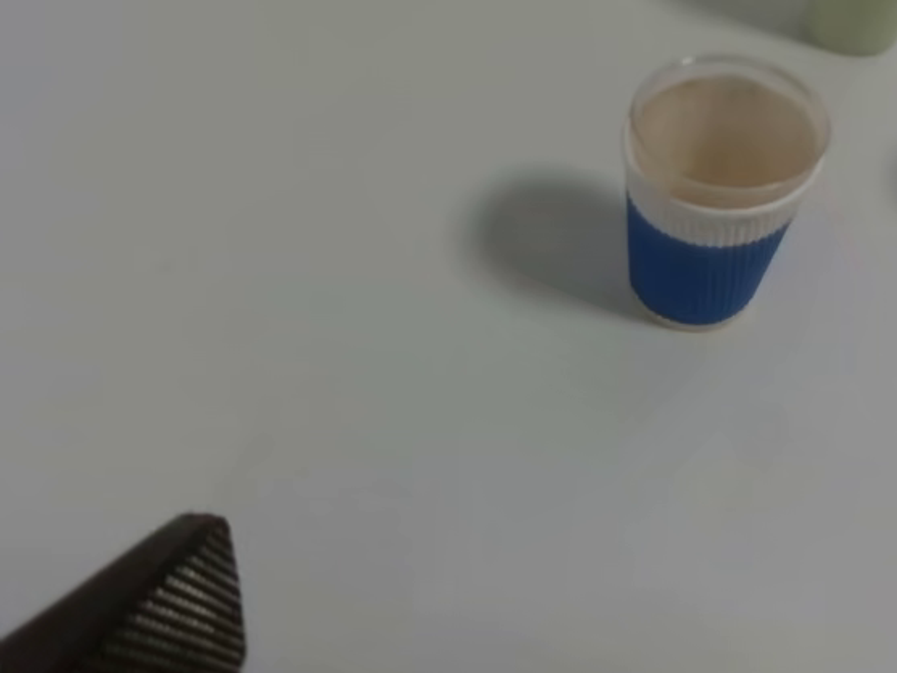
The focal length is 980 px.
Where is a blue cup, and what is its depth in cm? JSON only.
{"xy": [731, 119], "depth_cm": 22.9}
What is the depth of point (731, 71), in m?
0.23
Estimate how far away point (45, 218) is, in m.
0.29
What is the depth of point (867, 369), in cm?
25.9
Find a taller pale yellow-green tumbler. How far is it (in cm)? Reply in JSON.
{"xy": [860, 2], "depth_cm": 30.5}
